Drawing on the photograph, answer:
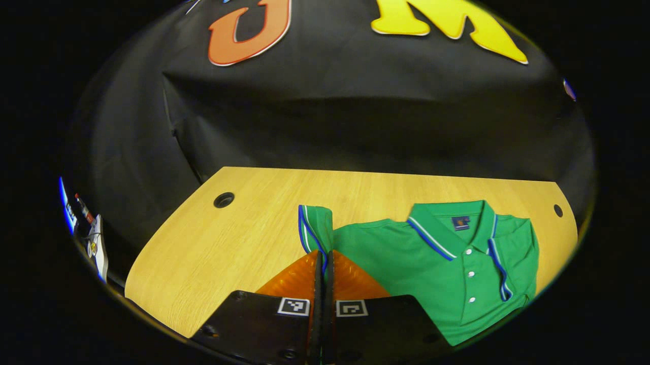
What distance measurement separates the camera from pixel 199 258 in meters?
0.191

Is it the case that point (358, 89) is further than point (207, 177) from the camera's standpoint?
No

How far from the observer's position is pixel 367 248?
19.2 centimetres

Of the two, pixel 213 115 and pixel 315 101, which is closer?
pixel 315 101

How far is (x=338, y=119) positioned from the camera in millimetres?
285

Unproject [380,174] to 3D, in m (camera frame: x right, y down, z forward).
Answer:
(0.121, -0.025, 0.336)

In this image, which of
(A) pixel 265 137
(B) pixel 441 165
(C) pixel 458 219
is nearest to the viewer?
(C) pixel 458 219

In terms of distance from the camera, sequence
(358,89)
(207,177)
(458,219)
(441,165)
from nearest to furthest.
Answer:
(458,219)
(358,89)
(441,165)
(207,177)

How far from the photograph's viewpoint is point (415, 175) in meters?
0.315

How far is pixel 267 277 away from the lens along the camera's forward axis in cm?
17.0

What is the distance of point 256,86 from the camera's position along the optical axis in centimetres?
26.0

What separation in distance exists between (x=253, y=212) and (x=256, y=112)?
0.802 feet

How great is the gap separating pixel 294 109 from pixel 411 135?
0.235 m

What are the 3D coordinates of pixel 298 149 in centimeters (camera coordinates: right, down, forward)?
(-6.0, -9.2, 35.9)

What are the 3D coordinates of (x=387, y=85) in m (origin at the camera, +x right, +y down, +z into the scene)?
(0.106, -0.190, 0.212)

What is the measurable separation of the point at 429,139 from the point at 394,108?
0.096 metres

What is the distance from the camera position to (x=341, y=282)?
8.2 cm

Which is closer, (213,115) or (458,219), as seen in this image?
(458,219)

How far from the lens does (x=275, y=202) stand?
302mm

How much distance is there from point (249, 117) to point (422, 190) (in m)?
0.418

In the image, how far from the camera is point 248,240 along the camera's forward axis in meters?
0.227

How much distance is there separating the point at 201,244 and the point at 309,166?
1.013ft

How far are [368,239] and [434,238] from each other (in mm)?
96
